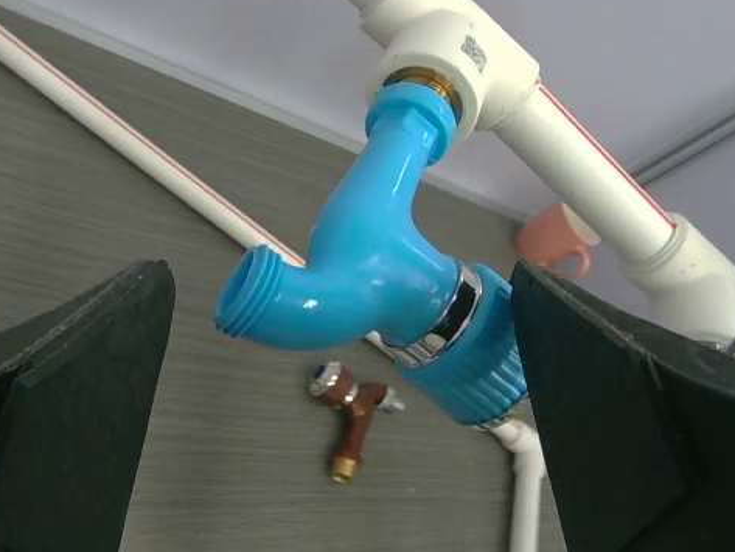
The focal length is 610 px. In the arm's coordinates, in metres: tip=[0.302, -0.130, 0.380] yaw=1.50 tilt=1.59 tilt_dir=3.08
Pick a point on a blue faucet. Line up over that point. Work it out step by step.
Blue faucet: pixel (375, 274)
Spot straight below the gripper: (340, 281)
Gap right in the image ≈ 0.001 m
Gap up in the image ≈ -0.004 m
Image right, in the arm's axes = (cos(yaw), sin(yaw)) = (cos(1.50), sin(1.50)) = (0.071, 0.997)
Image up, in the arm's axes = (-sin(yaw), cos(yaw)) = (-0.997, 0.071)
Move = gap right * image right + gap up * image up = 0.001 * (0.071, 0.997) + (-0.004) * (-0.997, 0.071) = (0.004, 0.001) m
Goal = tip + move = (0.302, -0.130) + (0.004, 0.001) = (0.306, -0.129) m
Length of the move = sqrt(0.004^2 + 0.001^2) = 0.004 m
Lined up already (within 0.02 m)? 0.004 < 0.02, so yes
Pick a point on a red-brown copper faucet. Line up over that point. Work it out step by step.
Red-brown copper faucet: pixel (333, 383)
Spot straight below the gripper: (340, 281)
Gap right in the image ≈ 0.231 m
Gap up in the image ≈ 0.157 m, after correcting for the viewing angle (in raw pixels, the point is below the landing spot)
Image right, in the arm's axes = (cos(yaw), sin(yaw)) = (cos(1.50), sin(1.50)) = (0.071, 0.997)
Image up, in the arm's axes = (-sin(yaw), cos(yaw)) = (-0.997, 0.071)
Move = gap right * image right + gap up * image up = 0.231 * (0.071, 0.997) + 0.157 * (-0.997, 0.071) = (-0.140, 0.241) m
Goal = tip + move = (0.302, -0.130) + (-0.140, 0.241) = (0.162, 0.111) m
Length of the move = sqrt((-0.140)^2 + 0.241^2) = 0.279 m
Lined up already (within 0.02 m)? 0.279 >= 0.02, so no
